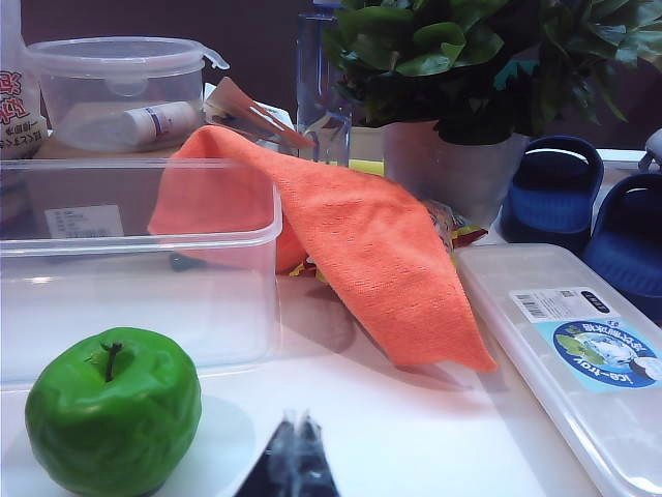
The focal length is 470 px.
- Does the direction the gripper faces take it within 5 cm of the potted plant at (x=467, y=62)?
Options: No | Yes
- No
- Does the direction the gripper faces take it within 4.8 cm of the orange towel at (x=371, y=249)?
Options: Yes | No
- No
- Estimate the camera's range to the potted plant at (x=467, y=62).
Options: 15.4 cm | 7.3 cm | 67.7 cm | 32.3 cm
- 32.3 cm
- Lateral offset, tool tip to the flat lid at (x=579, y=352)?
Options: 16.3 cm left | 16.3 cm right
- 16.3 cm right
- Which way to the green apple at (x=111, y=409) from the tool tip, left or right?
Options: left | right
- left
- Suppose you drive the end effector forward by 10 cm. Would you still come up short of the orange towel at (x=371, y=249)?
Options: Yes | No
- Yes
